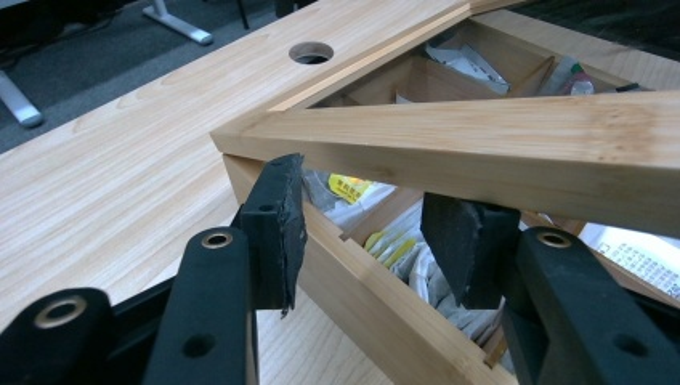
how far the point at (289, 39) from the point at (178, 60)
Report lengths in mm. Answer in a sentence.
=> The point at (178, 60) lies at a distance from the point at (289, 39) of about 1408 millimetres.
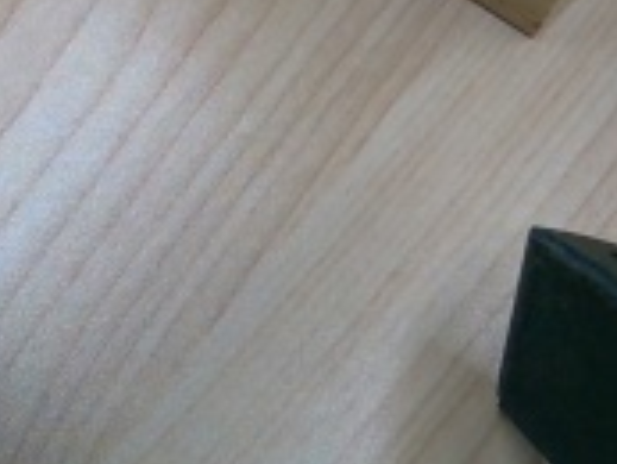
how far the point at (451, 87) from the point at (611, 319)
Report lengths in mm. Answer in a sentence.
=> The point at (611, 319) lies at a distance from the point at (451, 87) of about 64 millimetres.
